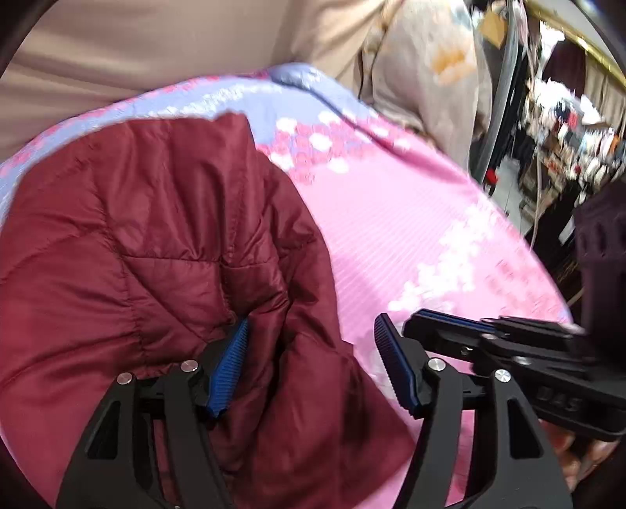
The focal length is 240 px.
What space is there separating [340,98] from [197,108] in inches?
11.06

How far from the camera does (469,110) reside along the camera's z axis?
358 millimetres

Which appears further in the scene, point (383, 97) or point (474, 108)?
point (383, 97)

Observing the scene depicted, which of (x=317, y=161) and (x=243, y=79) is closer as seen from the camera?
(x=317, y=161)

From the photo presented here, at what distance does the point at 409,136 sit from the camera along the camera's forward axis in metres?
0.417

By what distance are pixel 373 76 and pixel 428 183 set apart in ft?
1.035

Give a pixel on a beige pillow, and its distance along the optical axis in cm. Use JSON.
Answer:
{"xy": [430, 67], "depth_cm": 34.3}

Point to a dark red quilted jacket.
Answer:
(149, 243)

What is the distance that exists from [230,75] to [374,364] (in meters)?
0.615

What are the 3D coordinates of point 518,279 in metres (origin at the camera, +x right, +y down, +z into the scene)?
(0.326, 0.033, 0.275)

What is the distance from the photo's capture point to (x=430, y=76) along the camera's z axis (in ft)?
1.162

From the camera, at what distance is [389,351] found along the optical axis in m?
0.093

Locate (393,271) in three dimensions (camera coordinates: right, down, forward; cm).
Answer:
(7.7, 1.2, 21.9)

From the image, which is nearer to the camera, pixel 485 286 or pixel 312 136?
pixel 485 286

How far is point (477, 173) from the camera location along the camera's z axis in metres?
0.618

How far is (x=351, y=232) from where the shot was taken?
0.800 feet

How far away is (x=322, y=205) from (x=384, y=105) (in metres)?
0.391

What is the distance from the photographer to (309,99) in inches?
15.90

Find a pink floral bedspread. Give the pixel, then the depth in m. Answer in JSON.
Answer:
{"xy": [411, 235], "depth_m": 0.262}

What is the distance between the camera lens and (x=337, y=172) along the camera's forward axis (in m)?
0.318
